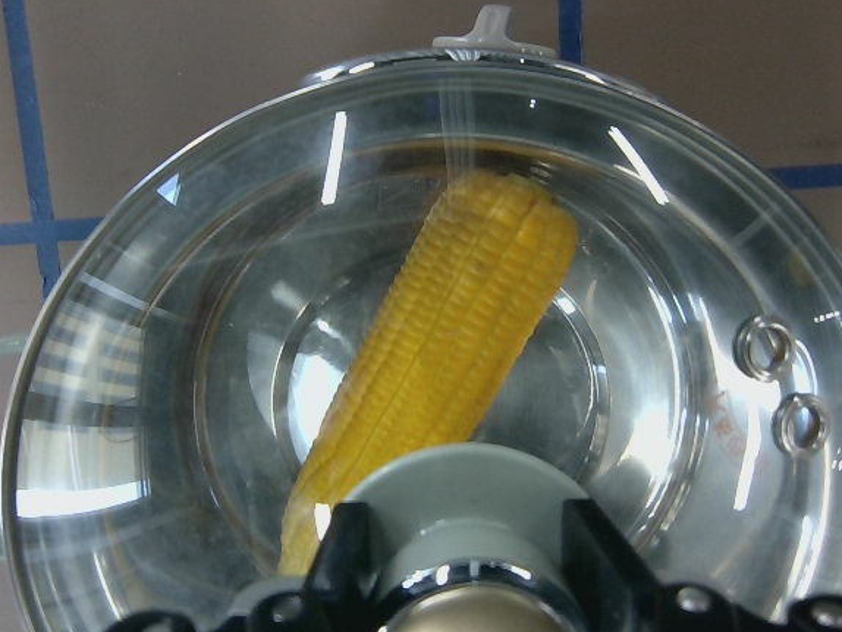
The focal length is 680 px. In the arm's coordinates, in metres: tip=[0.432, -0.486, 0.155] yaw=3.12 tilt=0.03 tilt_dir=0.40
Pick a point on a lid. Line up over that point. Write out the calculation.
Lid: pixel (693, 374)
Going straight down, the gripper lands at: (465, 536)
Error right in the image ~ 0.087 m
Error up in the image ~ 0.016 m
Image right, in the arm's axes = (cos(yaw), sin(yaw)) = (cos(3.12), sin(3.12)) = (-1.000, 0.022)
Image up, in the arm's axes = (-sin(yaw), cos(yaw)) = (-0.022, -1.000)
Move = error right * image right + error up * image up = 0.087 * (-1.000, 0.022) + 0.016 * (-0.022, -1.000) = (-0.087, -0.014) m
New position = tip + move = (0.432, -0.486) + (-0.087, -0.014) = (0.345, -0.500) m
Distance to move = sqrt((-0.087)**2 + (-0.014)**2) = 0.088 m
Lined up already (within 0.02 m)? 0.088 >= 0.02, so no
